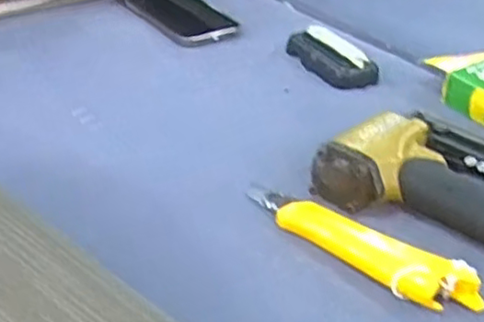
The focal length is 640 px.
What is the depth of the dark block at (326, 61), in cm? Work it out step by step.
Edge pixels: (293, 33), (374, 84)
Physical size ≈ 9.7 cm
Size in pixels = sqrt((374 - 293)^2 + (84 - 33)^2) = 96 px
Depth = focal length * physical size / size in pixels = 640 * 9.7 / 96 = 64.7 cm
